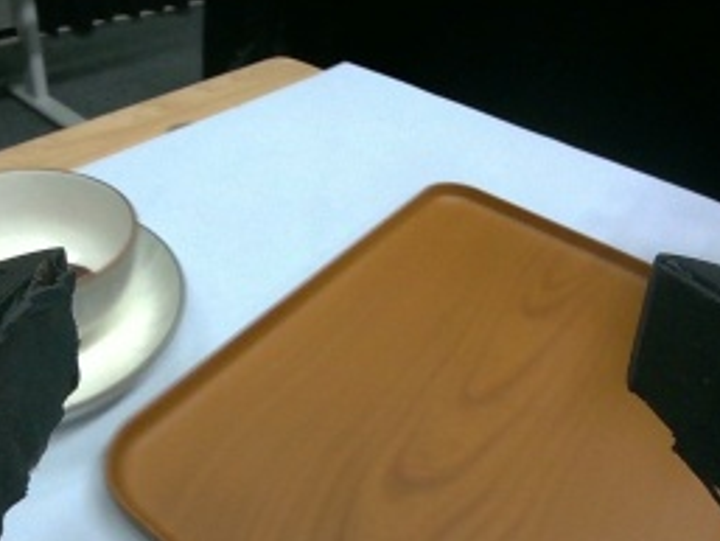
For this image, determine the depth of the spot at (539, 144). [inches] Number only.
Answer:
25.5
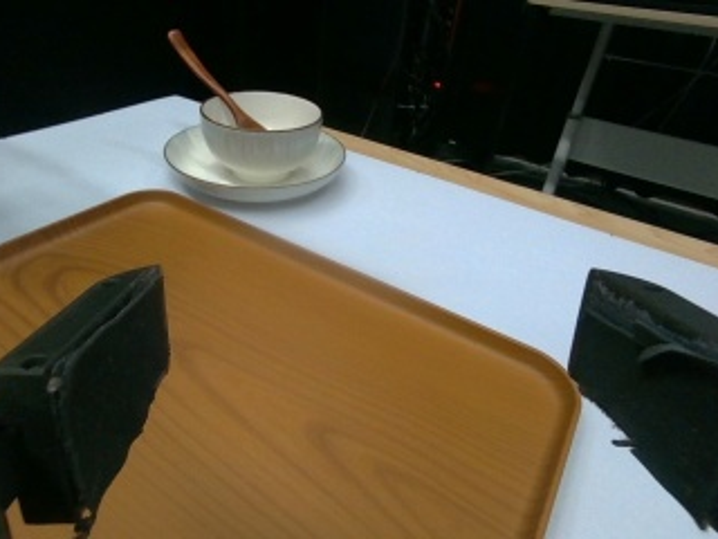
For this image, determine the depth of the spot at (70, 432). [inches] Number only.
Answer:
2.5
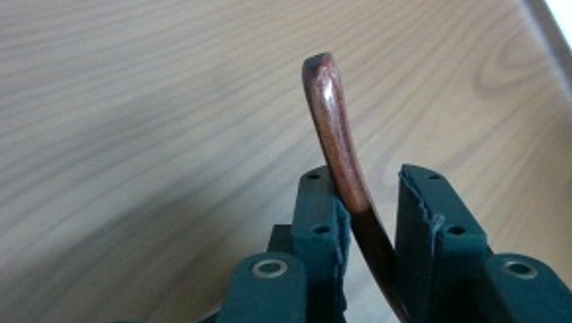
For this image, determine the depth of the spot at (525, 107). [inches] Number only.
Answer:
9.3
